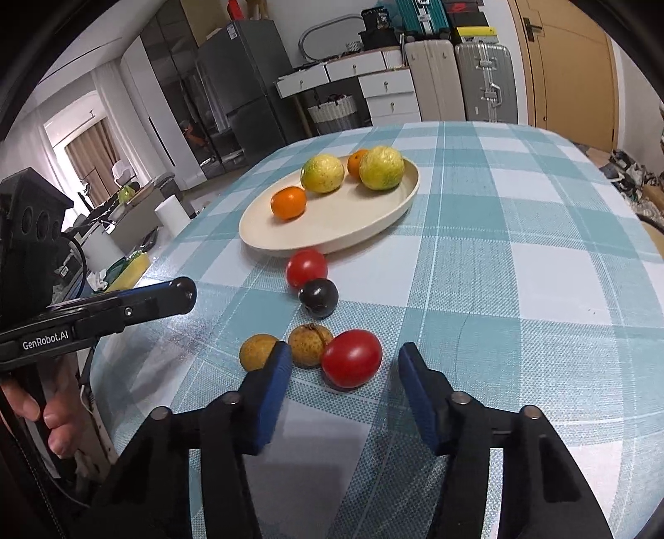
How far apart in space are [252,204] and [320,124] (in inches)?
66.86

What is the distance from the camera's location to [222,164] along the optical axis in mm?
2313

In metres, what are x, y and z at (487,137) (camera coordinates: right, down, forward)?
(0.240, -0.252, 0.324)

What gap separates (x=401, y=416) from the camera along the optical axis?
11.3 centimetres

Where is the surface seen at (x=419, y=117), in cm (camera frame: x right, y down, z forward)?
(48.5, -110.1, 132.8)

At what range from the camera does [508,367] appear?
0.110m

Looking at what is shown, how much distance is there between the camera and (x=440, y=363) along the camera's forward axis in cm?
12.6

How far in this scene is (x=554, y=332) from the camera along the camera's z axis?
11.1 cm

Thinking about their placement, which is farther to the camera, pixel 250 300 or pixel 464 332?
pixel 250 300

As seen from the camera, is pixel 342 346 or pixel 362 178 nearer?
pixel 342 346

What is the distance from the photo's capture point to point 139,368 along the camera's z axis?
189mm

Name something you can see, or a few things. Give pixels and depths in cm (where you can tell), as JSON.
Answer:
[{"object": "small dark plum", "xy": [318, 297], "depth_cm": 15.5}, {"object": "red tomato", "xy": [352, 359], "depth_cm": 11.7}, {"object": "cream plate", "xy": [332, 232]}]

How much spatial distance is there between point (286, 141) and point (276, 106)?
0.313m

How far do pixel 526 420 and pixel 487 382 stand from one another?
0.050 m

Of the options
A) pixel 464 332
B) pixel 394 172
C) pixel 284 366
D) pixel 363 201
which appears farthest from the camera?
pixel 363 201

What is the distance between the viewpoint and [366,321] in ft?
0.521

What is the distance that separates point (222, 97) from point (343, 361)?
2421 mm

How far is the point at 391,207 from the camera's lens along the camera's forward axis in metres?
0.231
